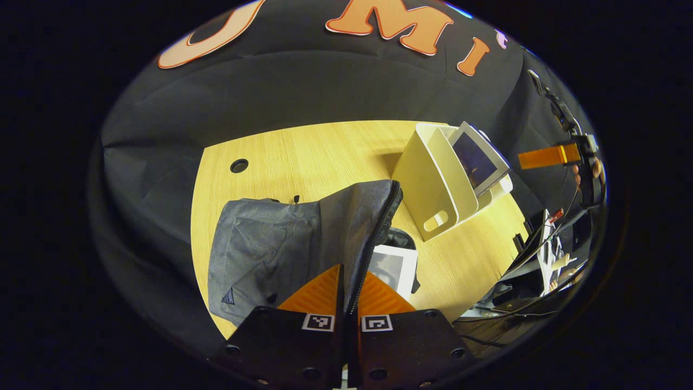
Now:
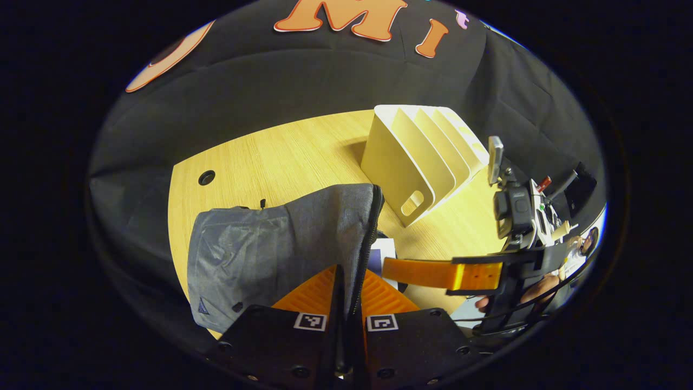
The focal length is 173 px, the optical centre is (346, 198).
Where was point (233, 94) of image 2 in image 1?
[276, 88]
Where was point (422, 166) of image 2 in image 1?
[449, 186]
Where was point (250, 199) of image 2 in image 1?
[282, 193]
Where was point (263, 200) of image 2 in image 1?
[296, 197]
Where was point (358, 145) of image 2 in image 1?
[391, 156]
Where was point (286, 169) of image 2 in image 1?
[320, 170]
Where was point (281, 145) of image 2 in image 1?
[317, 146]
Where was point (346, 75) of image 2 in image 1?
[389, 85]
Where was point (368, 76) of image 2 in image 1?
[409, 88]
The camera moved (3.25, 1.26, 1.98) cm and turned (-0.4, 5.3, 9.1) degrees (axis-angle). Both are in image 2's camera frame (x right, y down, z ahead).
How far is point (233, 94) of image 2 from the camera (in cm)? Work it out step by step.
Same point in image 1: (276, 88)
Lens distortion: too large to triangulate
Depth by eye ~ 31.4 cm
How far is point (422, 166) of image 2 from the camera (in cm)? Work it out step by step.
Same point in image 1: (449, 186)
Lens distortion: too large to triangulate
Depth by eye ~ 38.4 cm
